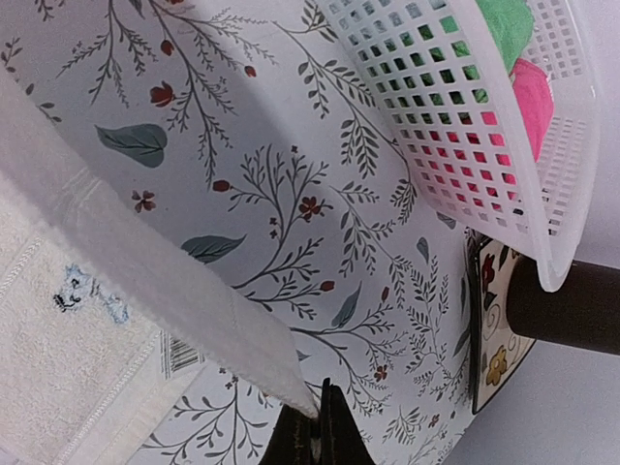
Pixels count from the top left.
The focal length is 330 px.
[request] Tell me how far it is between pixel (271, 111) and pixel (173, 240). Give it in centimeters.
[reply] approx. 8.1 centimeters
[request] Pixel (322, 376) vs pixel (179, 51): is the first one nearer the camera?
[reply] no
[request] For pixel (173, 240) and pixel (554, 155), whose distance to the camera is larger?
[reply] pixel (554, 155)
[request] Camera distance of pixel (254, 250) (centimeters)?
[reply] approx. 16.5 centimeters
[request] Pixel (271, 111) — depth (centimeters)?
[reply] approx. 16.3 centimeters
